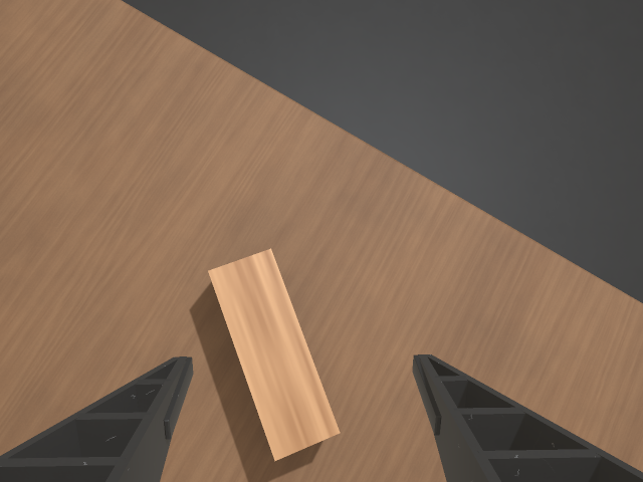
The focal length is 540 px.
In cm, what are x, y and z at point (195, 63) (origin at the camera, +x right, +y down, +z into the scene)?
(-8.9, -12.5, 37.9)

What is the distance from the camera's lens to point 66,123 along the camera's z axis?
0.358 meters

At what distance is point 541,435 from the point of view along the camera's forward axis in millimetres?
123

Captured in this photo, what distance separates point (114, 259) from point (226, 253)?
0.071 metres

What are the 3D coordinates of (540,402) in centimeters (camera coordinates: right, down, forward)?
(14.6, 10.7, 35.6)

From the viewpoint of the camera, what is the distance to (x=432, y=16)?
139.2 centimetres

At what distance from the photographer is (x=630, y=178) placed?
4.461 feet

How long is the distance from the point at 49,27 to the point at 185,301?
0.215 m

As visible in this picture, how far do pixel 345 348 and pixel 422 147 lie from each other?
103.3 cm

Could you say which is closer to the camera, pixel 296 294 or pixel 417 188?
pixel 296 294

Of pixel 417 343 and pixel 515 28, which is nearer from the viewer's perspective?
pixel 417 343

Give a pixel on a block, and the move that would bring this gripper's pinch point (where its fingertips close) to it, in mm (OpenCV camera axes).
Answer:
(273, 353), offset (-22, 28, 146)

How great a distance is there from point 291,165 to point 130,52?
0.454ft

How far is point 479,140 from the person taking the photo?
4.369 feet

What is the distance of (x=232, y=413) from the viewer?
0.332 m

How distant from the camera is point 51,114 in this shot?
358 millimetres

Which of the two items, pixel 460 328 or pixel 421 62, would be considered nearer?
pixel 460 328

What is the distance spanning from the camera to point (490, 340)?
14.22 inches
